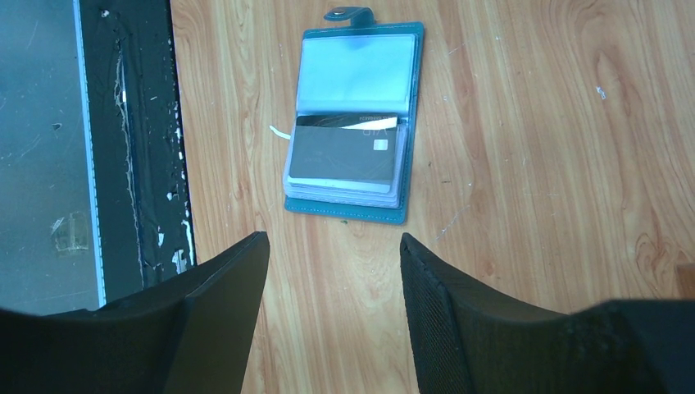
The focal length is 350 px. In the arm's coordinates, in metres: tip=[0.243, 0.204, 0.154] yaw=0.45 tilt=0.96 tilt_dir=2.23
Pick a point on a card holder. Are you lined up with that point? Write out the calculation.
Card holder: pixel (361, 57)
Spot straight below the gripper: (386, 230)
Error right in the image ≈ -0.018 m
Error up in the image ≈ 0.138 m
Image right, in the arm's axes = (cos(yaw), sin(yaw)) = (cos(0.45), sin(0.45)) = (0.900, 0.435)
Image up, in the arm's axes = (-sin(yaw), cos(yaw)) = (-0.435, 0.900)
Move = error right × image right + error up × image up = -0.018 × (0.900, 0.435) + 0.138 × (-0.435, 0.900) = (-0.076, 0.116) m
Goal = tip + move = (0.243, 0.204) + (-0.076, 0.116) = (0.167, 0.320) m
Length of the move = √((-0.076)² + 0.116²) = 0.139 m
Lined up (within 0.02 m)? 0.139 ≥ 0.02, so no
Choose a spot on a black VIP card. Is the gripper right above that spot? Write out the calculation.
Black VIP card: pixel (343, 148)
Spot straight below the gripper: (386, 230)
Error right in the image ≈ -0.031 m
Error up in the image ≈ 0.065 m
Image right, in the arm's axes = (cos(yaw), sin(yaw)) = (cos(0.45), sin(0.45)) = (0.900, 0.435)
Image up, in the arm's axes = (-sin(yaw), cos(yaw)) = (-0.435, 0.900)
Move = error right × image right + error up × image up = -0.031 × (0.900, 0.435) + 0.065 × (-0.435, 0.900) = (-0.056, 0.045) m
Goal = tip + move = (0.243, 0.204) + (-0.056, 0.045) = (0.187, 0.249) m
Length of the move = √((-0.056)² + 0.045²) = 0.072 m
Lined up (within 0.02 m)? 0.072 ≥ 0.02, so no
